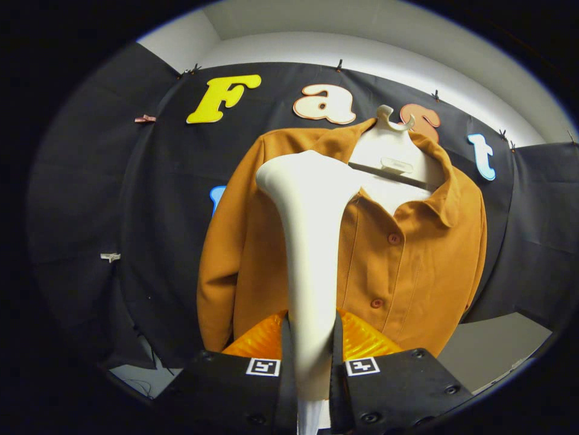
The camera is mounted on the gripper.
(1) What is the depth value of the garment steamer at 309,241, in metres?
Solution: around 0.111m
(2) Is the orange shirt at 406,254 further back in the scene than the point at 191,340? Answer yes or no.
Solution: no
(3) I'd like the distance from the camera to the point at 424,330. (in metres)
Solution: around 0.190m
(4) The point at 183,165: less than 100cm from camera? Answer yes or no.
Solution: yes
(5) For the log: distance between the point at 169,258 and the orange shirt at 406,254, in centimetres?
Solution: around 74.3cm
